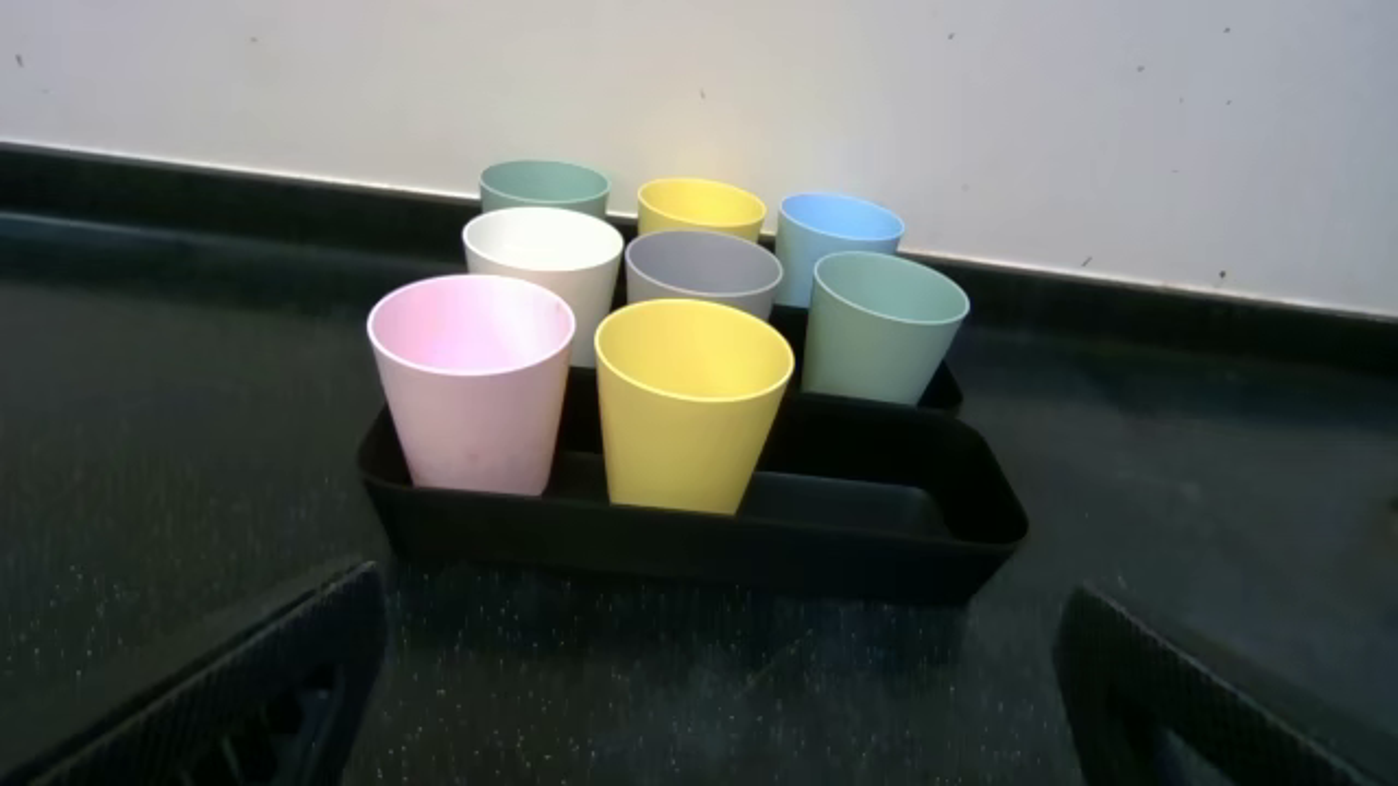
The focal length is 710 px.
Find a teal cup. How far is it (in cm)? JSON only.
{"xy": [877, 291], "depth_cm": 37.8}
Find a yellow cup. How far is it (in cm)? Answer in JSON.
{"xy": [695, 361], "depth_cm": 30.3}
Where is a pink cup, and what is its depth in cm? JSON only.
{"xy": [468, 330], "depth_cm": 29.8}
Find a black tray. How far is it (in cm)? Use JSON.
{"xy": [881, 514], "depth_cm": 33.4}
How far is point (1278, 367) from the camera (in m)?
0.517
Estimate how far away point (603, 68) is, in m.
0.435
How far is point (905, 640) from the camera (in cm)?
27.7
